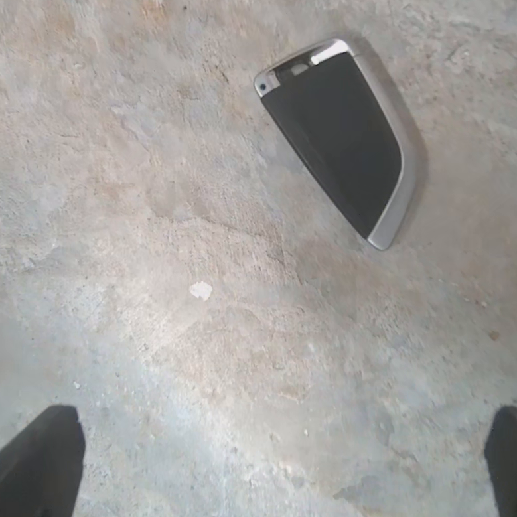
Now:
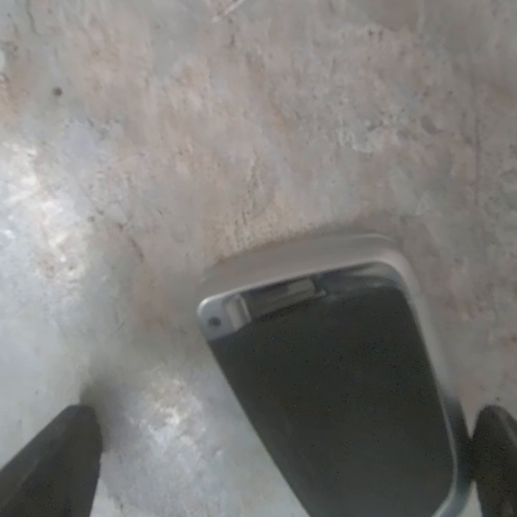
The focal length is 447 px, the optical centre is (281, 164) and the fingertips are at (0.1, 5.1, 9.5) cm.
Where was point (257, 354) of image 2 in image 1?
[285, 99]
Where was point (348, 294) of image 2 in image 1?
[324, 60]
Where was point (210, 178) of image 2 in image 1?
[256, 35]
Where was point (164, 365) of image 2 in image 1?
[243, 139]
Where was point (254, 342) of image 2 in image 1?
[284, 94]
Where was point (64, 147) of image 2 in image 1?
[189, 33]
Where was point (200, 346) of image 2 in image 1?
[261, 126]
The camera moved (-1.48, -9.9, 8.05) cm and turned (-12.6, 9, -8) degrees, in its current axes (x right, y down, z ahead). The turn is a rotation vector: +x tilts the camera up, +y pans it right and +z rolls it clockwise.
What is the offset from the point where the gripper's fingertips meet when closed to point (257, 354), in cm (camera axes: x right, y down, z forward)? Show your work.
Same point in image 1: (285, 99)
Lens distortion: small
Without the rotation = (285, 99) rotated by (12.6, -9, 8) degrees = (229, -11)
Parallax in y = -11 − 354 = -365 px
Pixels from centre = -11 − 164 = -175 px
Depth = (focal length × move down − pixels from centre × move ahead) ÷ parallax = (447 × (-9.9) − (-175) × 8.05) ÷ (-365) = (-4425.3 − (-1408.75)) ÷ (-365) = -3016.55 ÷ (-365) = 8.3 cm
Right of the camera ≈ -0.4 cm
Down from the camera ≈ 3.3 cm
Offset = (right, down, depth) − fingertips = (-0.4, 3.3, 8.3) − (0.1, 5.1, 9.5) = (-0.5, -1.8, -1.2) cm
Is that point where the fingertips would close? no
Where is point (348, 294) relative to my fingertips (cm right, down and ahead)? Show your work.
Same point in image 1: (324, 60)
Lens distortion: small
Without the rotation = (324, 60) rotated by (12.6, -9, 8) degrees = (277, -47)
Parallax in y = -47 − 294 = -341 px
Pixels from centre = -47 − 164 = -211 px
Depth = (focal length × move down − pixels from centre × move ahead) ÷ parallax = (447 × (-9.9) − (-211) × 8.05) ÷ (-341) = (-4425.3 − (-1698.55)) ÷ (-341) = -2726.75 ÷ (-341) = 8.0 cm
Right of the camera = (x − centre x) × depth ÷ focal length = (348 − 281) × 8.0 ÷ 447 = 1.2 cm
Down from the camera = (y − centre y) × depth ÷ focal length = (294 − 164) × 8.0 ÷ 447 = 2.3 cm
Offset = (right, down, depth) − fingertips = (1.2, 2.3, 8.0) − (0.1, 5.1, 9.5) = (1.1, -2.8, -1.5) cm
Is that point where the fingertips would close? no
